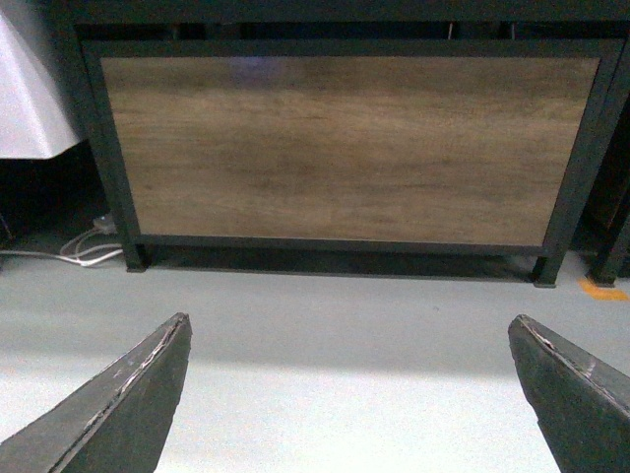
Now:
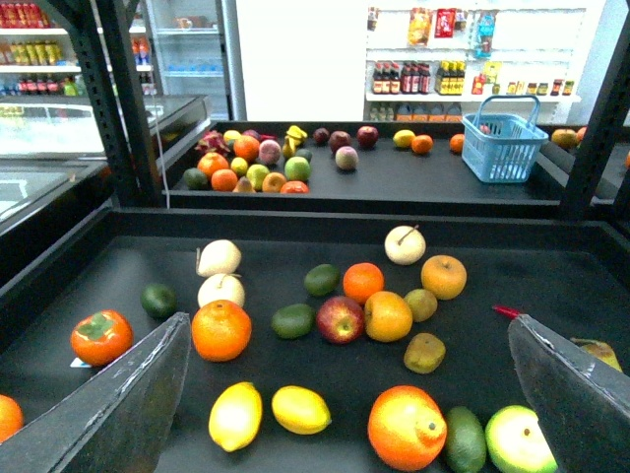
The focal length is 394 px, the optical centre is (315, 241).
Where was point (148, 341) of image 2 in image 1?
on the gripper
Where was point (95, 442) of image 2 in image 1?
on the gripper
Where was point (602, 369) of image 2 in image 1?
on the gripper
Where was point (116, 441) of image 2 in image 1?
on the gripper
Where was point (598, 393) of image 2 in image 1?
on the gripper
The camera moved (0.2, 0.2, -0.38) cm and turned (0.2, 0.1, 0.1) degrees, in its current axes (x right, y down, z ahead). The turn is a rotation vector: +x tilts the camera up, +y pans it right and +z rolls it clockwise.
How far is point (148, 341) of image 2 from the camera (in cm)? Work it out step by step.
Match in image 1: it moves with the camera, so can't triangulate
Depth by eye ~ 8.6 cm
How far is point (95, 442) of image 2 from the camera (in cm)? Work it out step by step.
Match in image 1: it moves with the camera, so can't triangulate
Depth by eye ~ 6.5 cm
